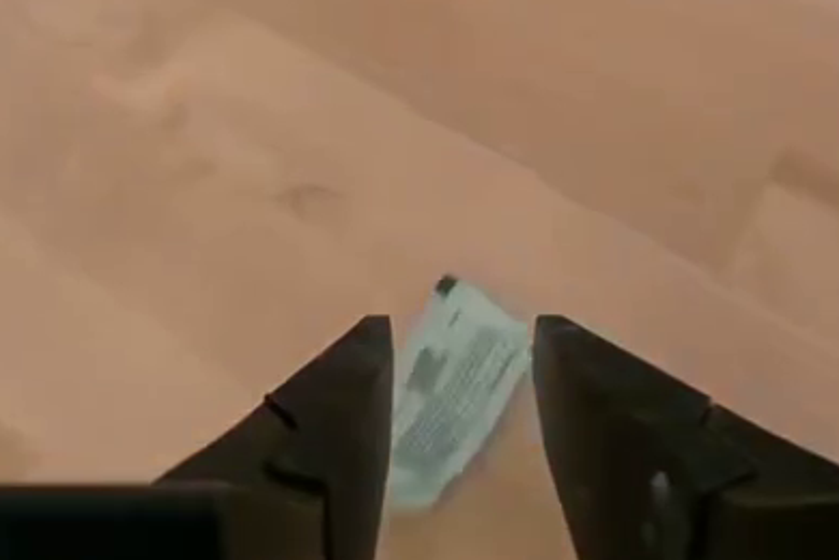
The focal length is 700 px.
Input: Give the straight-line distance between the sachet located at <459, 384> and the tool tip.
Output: 3.1 in
